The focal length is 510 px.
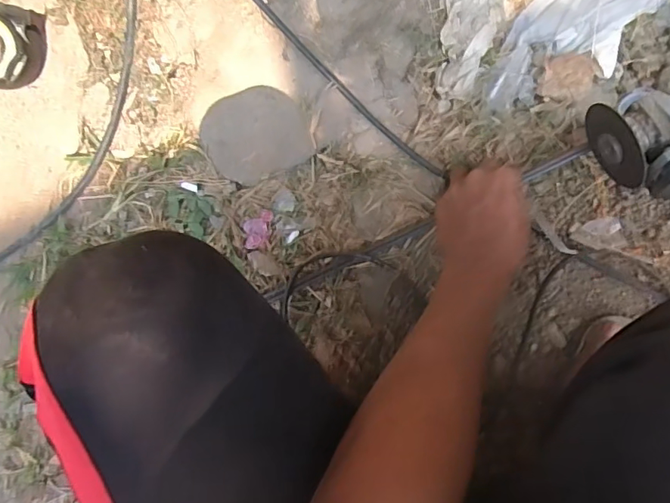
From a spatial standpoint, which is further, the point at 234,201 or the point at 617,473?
the point at 234,201

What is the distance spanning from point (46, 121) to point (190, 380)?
41.5 centimetres

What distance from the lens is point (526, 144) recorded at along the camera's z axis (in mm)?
560

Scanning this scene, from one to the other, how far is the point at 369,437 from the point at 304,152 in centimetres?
34.2

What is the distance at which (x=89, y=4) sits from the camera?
0.509m

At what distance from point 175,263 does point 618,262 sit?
0.473 meters

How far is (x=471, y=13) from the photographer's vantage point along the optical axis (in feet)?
1.705

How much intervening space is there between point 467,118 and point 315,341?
0.298 metres

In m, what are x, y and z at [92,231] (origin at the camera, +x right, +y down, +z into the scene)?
(-0.271, -0.023, 0.564)

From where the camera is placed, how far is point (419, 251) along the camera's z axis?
1.813 ft

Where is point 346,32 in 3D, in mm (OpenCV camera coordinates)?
(12, -225, 524)

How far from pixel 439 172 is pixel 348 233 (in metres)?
0.118

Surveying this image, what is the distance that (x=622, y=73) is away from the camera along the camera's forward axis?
545mm

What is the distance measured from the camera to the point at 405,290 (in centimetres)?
56.8

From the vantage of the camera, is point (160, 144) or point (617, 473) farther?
point (160, 144)

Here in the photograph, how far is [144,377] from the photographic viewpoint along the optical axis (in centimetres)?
23.3

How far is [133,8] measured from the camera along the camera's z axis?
0.517m

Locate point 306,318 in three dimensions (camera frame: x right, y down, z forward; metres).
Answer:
(-0.033, 0.076, 0.578)

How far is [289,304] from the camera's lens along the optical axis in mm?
572

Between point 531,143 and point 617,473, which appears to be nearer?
point 617,473

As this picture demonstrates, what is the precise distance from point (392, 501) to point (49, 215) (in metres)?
0.471
